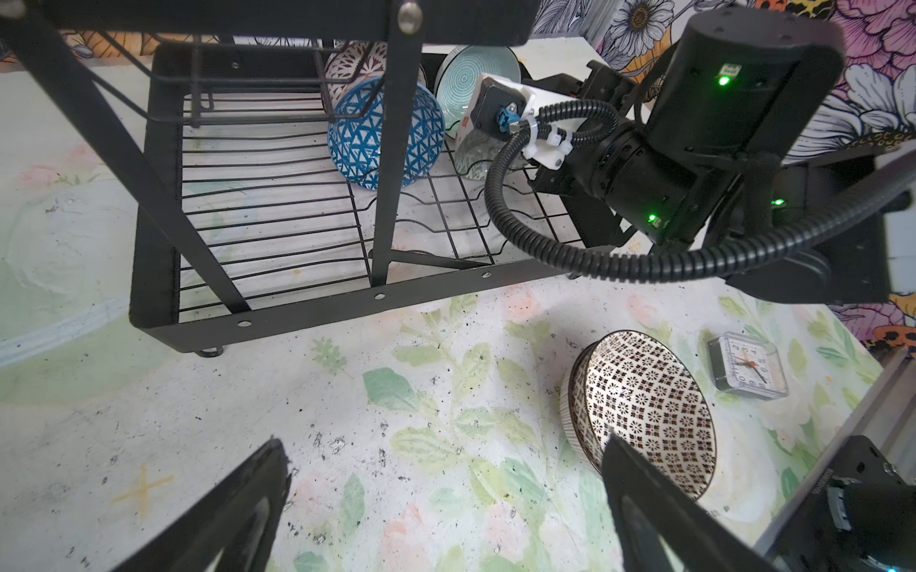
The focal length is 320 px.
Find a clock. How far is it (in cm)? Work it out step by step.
Position in the image: (748, 367)
Edges: (744, 336), (751, 396)
Span in pixels = √((751 − 744)² + (396 − 336)²) = 60 px
Physical span ≈ 6.4 cm
Distance from the camera = focal length × physical span ÷ span in pixels = 320 × 6.4 ÷ 60 = 34.1 cm
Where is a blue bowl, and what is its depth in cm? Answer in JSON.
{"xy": [424, 136], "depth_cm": 32.6}
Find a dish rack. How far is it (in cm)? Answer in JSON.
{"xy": [348, 302], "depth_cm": 25.6}
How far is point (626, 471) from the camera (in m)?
0.086
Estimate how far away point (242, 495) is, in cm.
7.2
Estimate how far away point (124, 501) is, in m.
0.214
